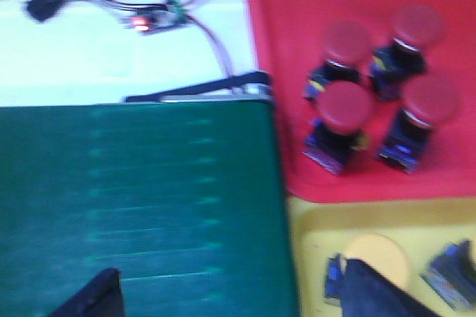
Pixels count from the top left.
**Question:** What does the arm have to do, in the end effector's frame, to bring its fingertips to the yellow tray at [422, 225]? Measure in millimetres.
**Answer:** The TCP reaches the yellow tray at [422, 225] after a tool-frame translation of 148 mm right, 73 mm down and 194 mm forward.

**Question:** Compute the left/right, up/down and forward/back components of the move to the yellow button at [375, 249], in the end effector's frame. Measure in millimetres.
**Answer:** The TCP reaches the yellow button at [375, 249] after a tool-frame translation of 82 mm right, 49 mm down and 113 mm forward.

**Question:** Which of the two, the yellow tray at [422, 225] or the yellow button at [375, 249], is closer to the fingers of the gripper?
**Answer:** That's the yellow button.

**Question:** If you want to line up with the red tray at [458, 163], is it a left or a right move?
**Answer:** Confirmed: right.

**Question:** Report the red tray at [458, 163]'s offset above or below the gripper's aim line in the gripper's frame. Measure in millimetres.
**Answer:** In the tool frame, the vertical correction needed to align with the red tray at [458, 163] is 34 mm down.

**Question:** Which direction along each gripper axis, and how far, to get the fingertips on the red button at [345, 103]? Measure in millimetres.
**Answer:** About 75 mm right, 24 mm up and 180 mm forward.

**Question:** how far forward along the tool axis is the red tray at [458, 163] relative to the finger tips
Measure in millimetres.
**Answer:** 230 mm more.

